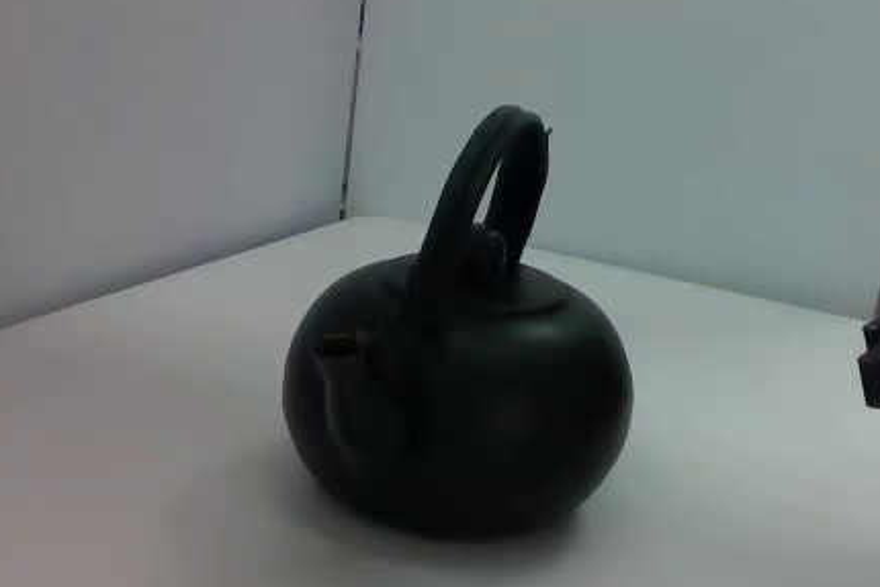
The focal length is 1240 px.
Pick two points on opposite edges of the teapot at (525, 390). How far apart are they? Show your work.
Actual span ≈ 11.5 cm
Edges: (385, 261), (609, 468)
Span in the image = √((609 - 385)² + (468 - 261)²) = 305 px
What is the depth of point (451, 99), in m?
0.906
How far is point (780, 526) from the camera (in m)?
0.504
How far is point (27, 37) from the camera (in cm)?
59.2
